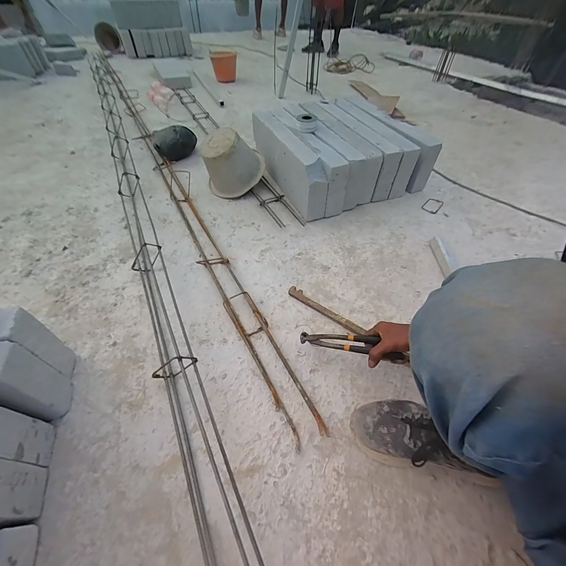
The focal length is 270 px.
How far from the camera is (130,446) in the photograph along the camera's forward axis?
535 millimetres

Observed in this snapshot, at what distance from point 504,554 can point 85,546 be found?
0.681 meters

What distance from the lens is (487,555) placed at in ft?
1.436

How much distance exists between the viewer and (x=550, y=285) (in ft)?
0.563

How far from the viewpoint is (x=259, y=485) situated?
49.9 centimetres

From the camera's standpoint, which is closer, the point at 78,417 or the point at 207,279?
the point at 78,417

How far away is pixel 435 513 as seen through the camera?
1.549 feet

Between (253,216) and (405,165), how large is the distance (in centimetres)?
60.0

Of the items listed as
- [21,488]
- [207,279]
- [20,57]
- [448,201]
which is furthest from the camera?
[20,57]

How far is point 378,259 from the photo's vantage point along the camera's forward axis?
88.5 centimetres

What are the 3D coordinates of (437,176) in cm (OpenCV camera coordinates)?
(70.3, -48.1, 122.7)

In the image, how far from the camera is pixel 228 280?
2.694 ft

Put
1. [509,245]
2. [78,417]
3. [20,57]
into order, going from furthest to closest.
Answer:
[20,57] > [509,245] > [78,417]

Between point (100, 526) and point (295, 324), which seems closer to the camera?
point (100, 526)

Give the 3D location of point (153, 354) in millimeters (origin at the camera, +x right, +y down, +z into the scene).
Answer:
(-315, 173, 658)

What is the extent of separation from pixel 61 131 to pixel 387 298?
186.6cm

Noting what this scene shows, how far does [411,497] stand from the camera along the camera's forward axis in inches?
19.22

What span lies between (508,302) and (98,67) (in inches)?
109.53

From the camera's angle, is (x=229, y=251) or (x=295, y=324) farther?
(x=229, y=251)

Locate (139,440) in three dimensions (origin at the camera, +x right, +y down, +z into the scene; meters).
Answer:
(-0.288, 0.317, 0.543)

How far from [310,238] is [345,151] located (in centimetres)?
33.1

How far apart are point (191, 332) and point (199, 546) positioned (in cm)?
41.3

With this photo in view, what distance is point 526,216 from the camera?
1.023 m
